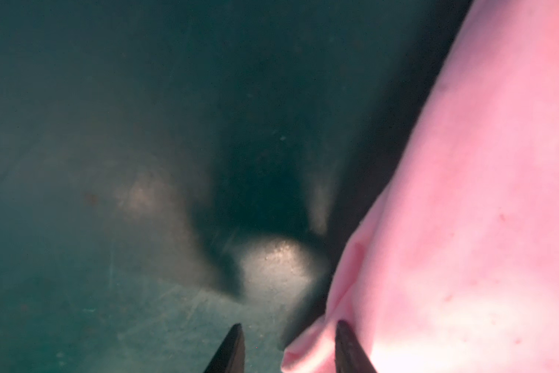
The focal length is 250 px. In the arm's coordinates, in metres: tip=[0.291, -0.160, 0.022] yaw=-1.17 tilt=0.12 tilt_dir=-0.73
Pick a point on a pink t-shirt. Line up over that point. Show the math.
Pink t-shirt: at (489, 290)
Going straight down, the gripper lands at: (284, 287)
Gap right in the image ≈ 0.075 m
Gap up in the image ≈ 0.011 m
Image right, in the arm's axes = (cos(yaw), sin(yaw)) = (cos(-1.17), sin(-1.17)) = (0.390, -0.921)
Image up, in the arm's axes = (-sin(yaw), cos(yaw)) = (0.921, 0.390)
Move = gap right * image right + gap up * image up = 0.075 * (0.390, -0.921) + 0.011 * (0.921, 0.390) = (0.039, -0.065) m
Target = tip + move = (0.291, -0.160) + (0.039, -0.065) = (0.330, -0.225) m
Distance to move = sqrt(0.039^2 + (-0.065)^2) = 0.076 m
Lined up before the move (within 0.02 m)? 0.076 >= 0.02, so no
